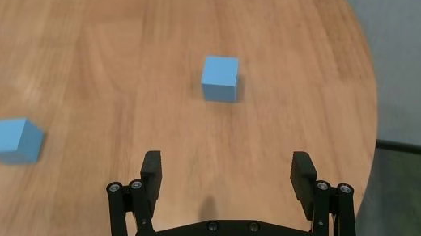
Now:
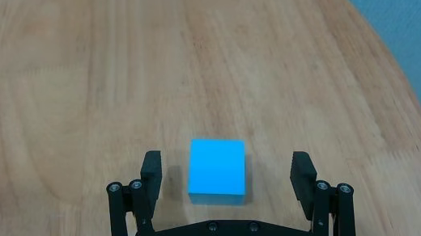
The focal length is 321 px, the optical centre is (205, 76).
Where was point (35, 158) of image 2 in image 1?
[108, 71]
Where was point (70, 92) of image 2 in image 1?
[131, 34]
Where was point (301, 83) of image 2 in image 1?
[287, 35]
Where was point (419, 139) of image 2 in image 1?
[364, 72]
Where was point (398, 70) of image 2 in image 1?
[359, 29]
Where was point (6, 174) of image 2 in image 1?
[90, 79]
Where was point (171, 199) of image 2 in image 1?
[191, 97]
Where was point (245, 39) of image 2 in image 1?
[252, 5]
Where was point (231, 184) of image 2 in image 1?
[227, 80]
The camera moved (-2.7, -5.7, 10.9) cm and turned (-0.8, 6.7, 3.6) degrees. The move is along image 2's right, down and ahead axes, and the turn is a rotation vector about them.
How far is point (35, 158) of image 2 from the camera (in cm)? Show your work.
In image 1: (108, 71)
Lens distortion: small
With the camera's turn undone = (108, 71) rotated by (0.8, -6.7, -3.6) degrees = (65, 74)
Shift in y = 74 − 158 = -84 px
Pixels from centre = 74 − 76 = -2 px
Depth = (focal length × move down − pixels from centre × move ahead) / shift = (321 × (-5.7) − (-2) × 10.9) / (-84) = (-1829.7 − (-21.8)) / (-84) = -1807.9 / (-84) = 21.5 cm
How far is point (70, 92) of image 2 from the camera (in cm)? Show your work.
In image 1: (131, 34)
Lens distortion: small
With the camera's turn undone = (131, 34) rotated by (0.8, -6.7, -3.6) degrees = (87, 34)
Shift in y = 34 − 92 = -58 px
Pixels from centre = 34 − 76 = -42 px
Depth = (focal length × move down − pixels from centre × move ahead) / shift = (321 × (-5.7) − (-42) × 10.9) / (-58) = (-1829.7 − (-457.8)) / (-58) = -1371.9 / (-58) = 23.7 cm
